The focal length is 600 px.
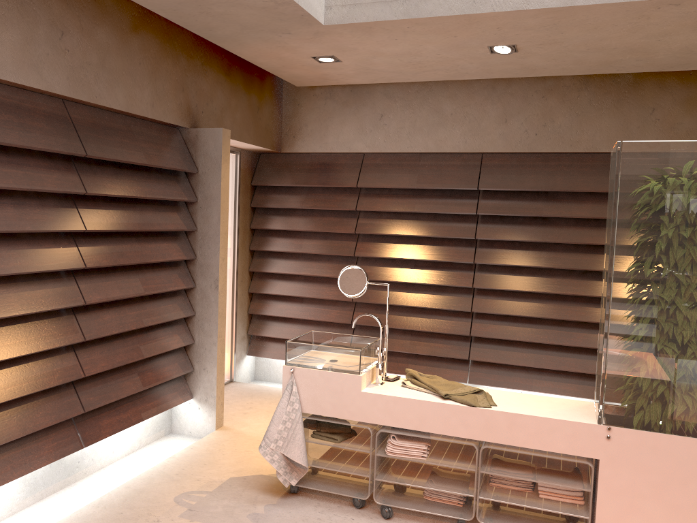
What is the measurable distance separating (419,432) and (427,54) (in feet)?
7.63

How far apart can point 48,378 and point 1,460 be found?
0.40m

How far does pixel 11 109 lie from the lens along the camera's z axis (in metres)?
2.73

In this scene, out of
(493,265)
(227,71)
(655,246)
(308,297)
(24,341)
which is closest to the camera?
(655,246)

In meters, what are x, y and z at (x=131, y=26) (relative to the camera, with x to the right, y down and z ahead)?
(-1.23, -1.33, 3.41)

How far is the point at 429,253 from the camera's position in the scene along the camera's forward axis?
480cm

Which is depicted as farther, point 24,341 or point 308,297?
point 308,297

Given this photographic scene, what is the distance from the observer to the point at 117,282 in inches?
133

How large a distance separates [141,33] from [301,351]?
2064 millimetres

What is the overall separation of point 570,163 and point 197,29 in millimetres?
2784

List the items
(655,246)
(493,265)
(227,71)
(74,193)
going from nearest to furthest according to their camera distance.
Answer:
(655,246) → (74,193) → (227,71) → (493,265)

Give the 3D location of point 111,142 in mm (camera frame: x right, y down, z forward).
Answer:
(-1286, -646, 3282)

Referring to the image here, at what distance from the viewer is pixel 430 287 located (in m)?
4.88

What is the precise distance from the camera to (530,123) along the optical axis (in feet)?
14.9

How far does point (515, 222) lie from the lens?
182 inches

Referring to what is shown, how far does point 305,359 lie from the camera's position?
305 centimetres

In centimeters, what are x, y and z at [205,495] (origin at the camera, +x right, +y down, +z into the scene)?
(-73, 120, 311)

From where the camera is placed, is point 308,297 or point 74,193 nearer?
point 74,193

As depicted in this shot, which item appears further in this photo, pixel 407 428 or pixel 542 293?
pixel 542 293

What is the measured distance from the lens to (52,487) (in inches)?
126

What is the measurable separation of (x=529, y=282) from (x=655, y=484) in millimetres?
2186

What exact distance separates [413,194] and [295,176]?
1.05 meters

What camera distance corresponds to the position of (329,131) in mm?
5092
